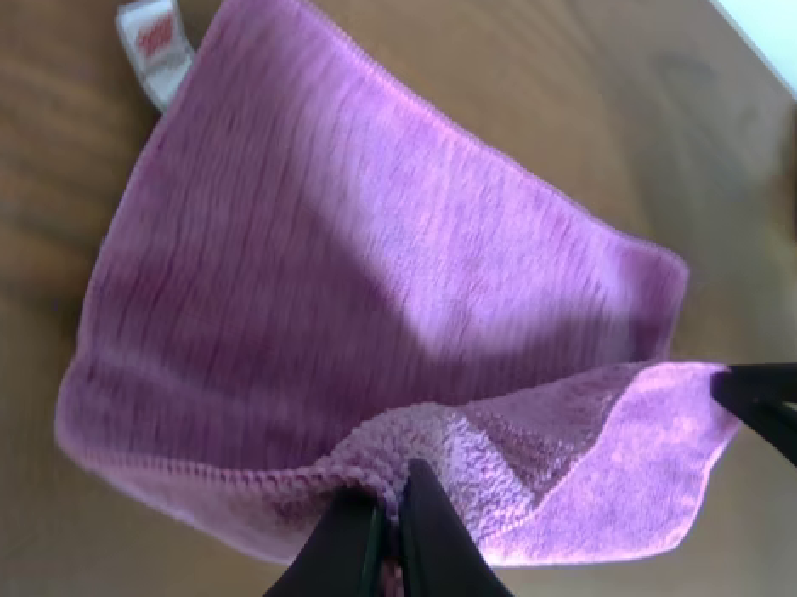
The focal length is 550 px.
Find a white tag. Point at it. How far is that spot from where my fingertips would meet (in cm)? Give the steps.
Where the fingertips would meet: pixel (382, 487), depth ≈ 9.5 cm
White tag: pixel (148, 19), depth ≈ 17.7 cm
Forward = object depth - fingertip depth = 17.7 - 9.5 = 8.2 cm
Right of the fingertips ≈ -7.7 cm
Down from the fingertips ≈ -12.2 cm
Straight-line distance = sqrt(forward^2 + right^2 + down^2) = sqrt(8.2^2 + (-7.7)^2 + (-12.2)^2) = 16.6 cm
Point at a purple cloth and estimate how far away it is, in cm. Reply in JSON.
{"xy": [367, 308], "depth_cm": 21.7}
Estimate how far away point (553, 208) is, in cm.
29.0
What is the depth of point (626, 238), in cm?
32.1
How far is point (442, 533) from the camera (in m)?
0.07
